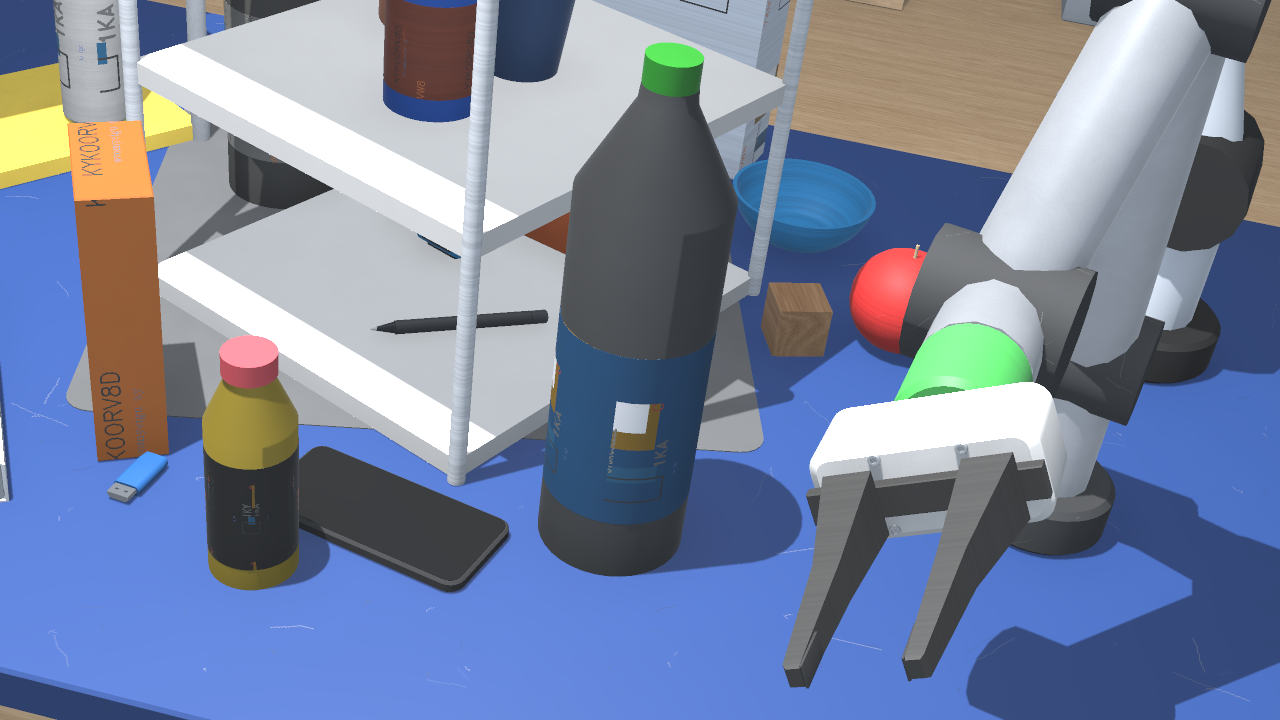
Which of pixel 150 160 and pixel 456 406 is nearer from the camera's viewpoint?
pixel 456 406

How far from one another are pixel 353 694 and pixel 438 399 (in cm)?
24.8

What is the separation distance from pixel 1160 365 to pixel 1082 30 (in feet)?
9.925

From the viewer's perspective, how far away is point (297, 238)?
3.924 ft

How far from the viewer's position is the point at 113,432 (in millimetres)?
978

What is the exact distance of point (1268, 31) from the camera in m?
4.154

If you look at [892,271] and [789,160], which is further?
[789,160]

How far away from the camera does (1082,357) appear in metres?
0.945

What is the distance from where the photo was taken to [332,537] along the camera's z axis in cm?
94.7

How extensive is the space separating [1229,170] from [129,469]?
74.0 centimetres

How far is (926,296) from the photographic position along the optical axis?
29.15 inches

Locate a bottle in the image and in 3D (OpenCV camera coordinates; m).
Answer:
[251,469], at (-0.206, 0.058, 0.864)

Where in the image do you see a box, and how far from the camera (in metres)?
(119, 287), 0.923 metres

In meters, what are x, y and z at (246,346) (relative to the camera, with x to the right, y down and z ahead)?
(-0.206, -0.007, 0.854)

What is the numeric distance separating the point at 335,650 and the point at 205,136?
594 millimetres

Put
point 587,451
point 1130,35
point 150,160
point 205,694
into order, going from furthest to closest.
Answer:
point 150,160
point 587,451
point 205,694
point 1130,35

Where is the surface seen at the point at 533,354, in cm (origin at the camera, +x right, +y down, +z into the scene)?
(-7.2, -0.4, 110.8)

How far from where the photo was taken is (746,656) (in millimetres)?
914

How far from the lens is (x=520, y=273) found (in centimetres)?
119.2
